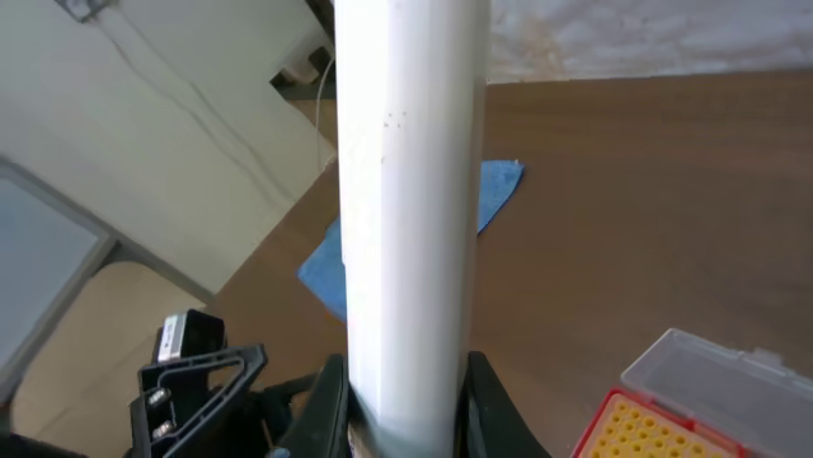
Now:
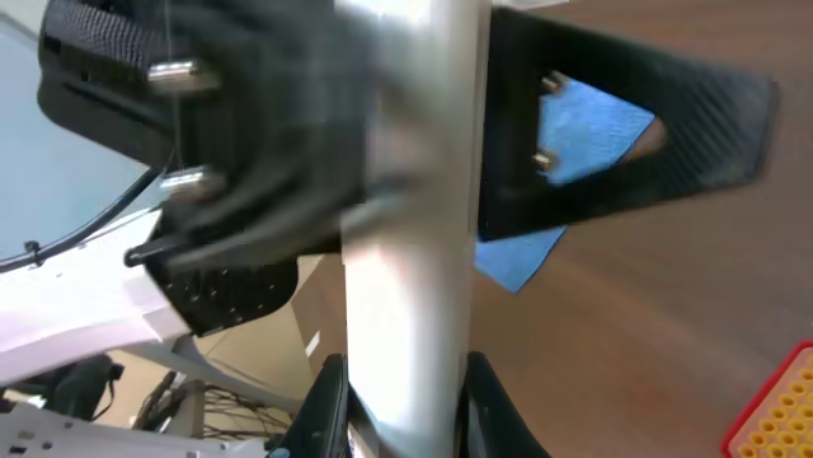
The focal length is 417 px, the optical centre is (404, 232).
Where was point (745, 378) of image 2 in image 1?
[574, 425]
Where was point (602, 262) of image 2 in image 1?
hidden
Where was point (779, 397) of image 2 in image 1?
[596, 439]
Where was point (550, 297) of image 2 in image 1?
hidden
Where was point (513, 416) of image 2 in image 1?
on the gripper
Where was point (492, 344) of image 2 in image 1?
hidden
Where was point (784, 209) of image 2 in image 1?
[598, 277]
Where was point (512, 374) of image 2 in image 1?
hidden
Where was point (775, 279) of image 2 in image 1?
[593, 336]
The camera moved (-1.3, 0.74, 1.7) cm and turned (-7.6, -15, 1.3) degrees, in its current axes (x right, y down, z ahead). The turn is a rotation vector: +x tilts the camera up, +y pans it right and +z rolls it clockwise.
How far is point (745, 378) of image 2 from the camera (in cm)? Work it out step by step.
In image 1: (574, 425)
Lens distortion: small
Without the rotation = (574, 425) rotated by (7.6, 15, -1.3) degrees = (710, 380)
Shift in x = 710 - 745 = -35 px
Pixels from centre = 710 - 404 = 306 px
Depth = (focal length * move right - pixels from centre * move ahead) / shift = (417 * (-1.3) - 306 * 1.7) / (-35) = (-542.1 - 520.2) / (-35) = -1062.3 / (-35) = 30.4 cm
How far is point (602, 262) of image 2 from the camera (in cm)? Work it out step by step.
In image 1: hidden, so can't triangulate
Depth by eye: about 42.7 cm
